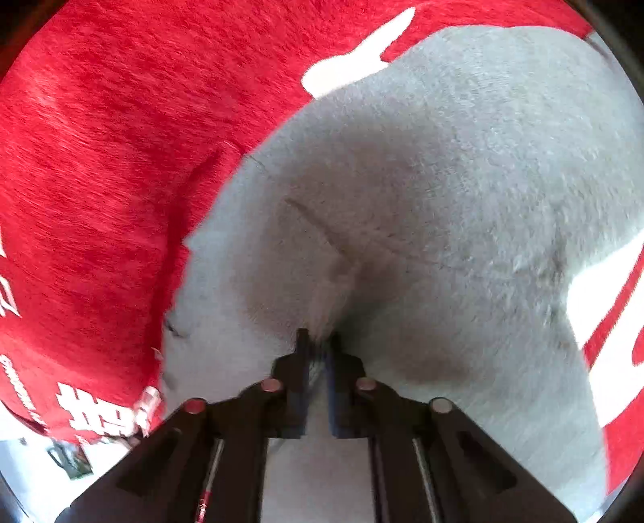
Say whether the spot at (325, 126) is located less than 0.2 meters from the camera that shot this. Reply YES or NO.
YES
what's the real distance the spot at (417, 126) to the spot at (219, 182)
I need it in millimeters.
That's roughly 170 millimeters.
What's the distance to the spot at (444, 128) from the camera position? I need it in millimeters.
It's about 98 millimeters away.
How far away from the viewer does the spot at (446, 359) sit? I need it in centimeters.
About 9.3 centimeters.
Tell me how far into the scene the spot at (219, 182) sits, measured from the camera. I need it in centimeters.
Looks like 20.1 centimeters.
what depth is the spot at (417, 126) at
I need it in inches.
It's 4.2 inches away.
